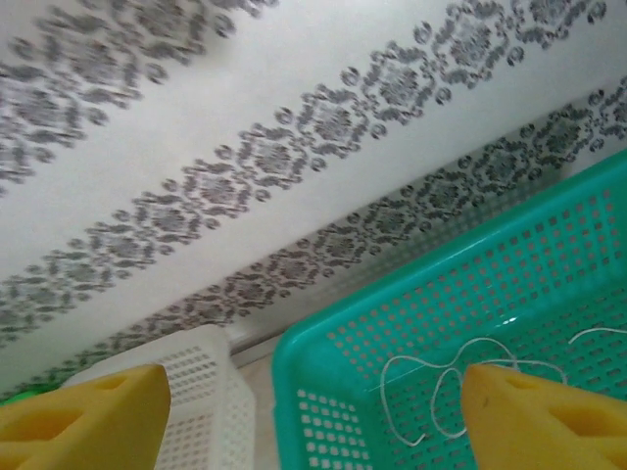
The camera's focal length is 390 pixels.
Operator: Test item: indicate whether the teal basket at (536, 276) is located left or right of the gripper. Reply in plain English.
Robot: To bring the tool in line with the teal basket at (536, 276), nudge it right.
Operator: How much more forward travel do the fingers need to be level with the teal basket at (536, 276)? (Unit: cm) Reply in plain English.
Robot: Depth-wise, along the approach, the teal basket at (536, 276) lies in front of the fingers by 20.8 cm.
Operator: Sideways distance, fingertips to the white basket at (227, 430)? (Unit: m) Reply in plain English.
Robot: Lining my fingers up with the white basket at (227, 430) takes a sideways move of 0.075 m left.
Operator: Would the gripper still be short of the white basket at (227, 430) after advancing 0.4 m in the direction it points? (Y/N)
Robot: N.
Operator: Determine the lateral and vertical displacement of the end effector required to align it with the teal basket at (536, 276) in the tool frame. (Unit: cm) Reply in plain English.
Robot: To center the teal basket at (536, 276) on the tool axis, the gripper moves 18.9 cm right and 9.7 cm down.
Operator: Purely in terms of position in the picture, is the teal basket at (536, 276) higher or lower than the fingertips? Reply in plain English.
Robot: The teal basket at (536, 276) is higher in the picture.
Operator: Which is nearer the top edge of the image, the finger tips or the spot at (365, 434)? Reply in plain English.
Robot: The finger tips are closer to the top edge than the spot at (365, 434).
